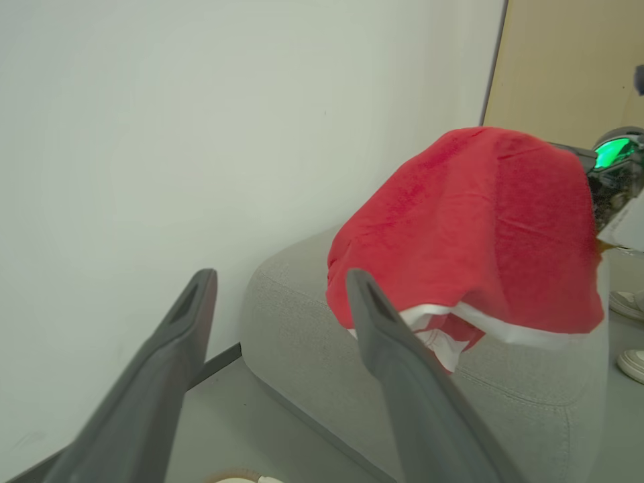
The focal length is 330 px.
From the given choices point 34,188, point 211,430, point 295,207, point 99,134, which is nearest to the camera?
point 34,188

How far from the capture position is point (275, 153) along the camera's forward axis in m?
0.70

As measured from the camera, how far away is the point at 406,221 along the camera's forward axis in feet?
0.80

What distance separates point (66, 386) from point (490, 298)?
62.8cm

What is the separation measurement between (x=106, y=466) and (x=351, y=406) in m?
0.48

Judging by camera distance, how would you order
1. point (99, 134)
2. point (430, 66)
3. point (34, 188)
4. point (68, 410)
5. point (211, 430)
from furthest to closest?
point (430, 66), point (211, 430), point (68, 410), point (99, 134), point (34, 188)

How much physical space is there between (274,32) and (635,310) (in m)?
1.21

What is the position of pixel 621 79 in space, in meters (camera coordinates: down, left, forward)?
(-0.707, -1.305, 1.458)

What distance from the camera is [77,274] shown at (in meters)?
0.46

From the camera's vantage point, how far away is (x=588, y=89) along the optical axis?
153.0 cm

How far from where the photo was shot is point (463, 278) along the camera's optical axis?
0.20 metres

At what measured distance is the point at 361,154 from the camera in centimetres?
96.3

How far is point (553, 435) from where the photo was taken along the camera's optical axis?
36.0 cm

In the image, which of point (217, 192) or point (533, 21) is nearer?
point (217, 192)

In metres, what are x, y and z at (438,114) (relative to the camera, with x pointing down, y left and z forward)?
(-0.491, -0.449, 1.293)

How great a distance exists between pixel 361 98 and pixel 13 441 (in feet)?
3.31

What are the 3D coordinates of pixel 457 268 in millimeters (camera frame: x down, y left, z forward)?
(16, -79, 201)

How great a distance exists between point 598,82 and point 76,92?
1.99m

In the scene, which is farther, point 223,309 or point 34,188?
point 223,309

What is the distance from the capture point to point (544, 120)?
5.440ft

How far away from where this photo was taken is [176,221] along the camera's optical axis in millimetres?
562

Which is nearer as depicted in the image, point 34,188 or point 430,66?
point 34,188

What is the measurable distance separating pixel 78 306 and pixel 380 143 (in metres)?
0.88
